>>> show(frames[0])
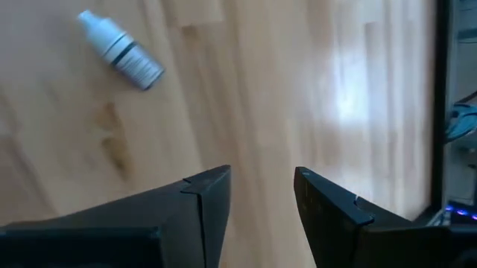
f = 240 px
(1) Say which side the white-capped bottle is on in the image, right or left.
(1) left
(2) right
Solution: 1
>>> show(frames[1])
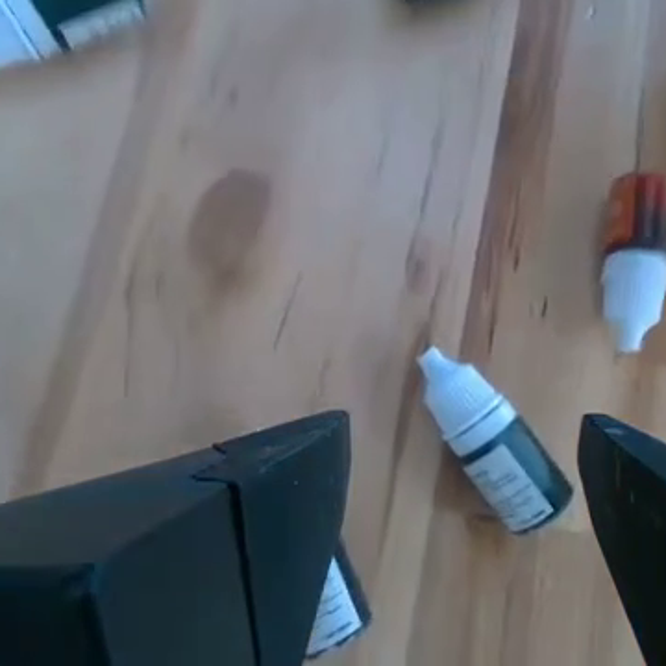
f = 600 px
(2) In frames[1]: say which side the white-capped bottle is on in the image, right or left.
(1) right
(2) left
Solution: 1
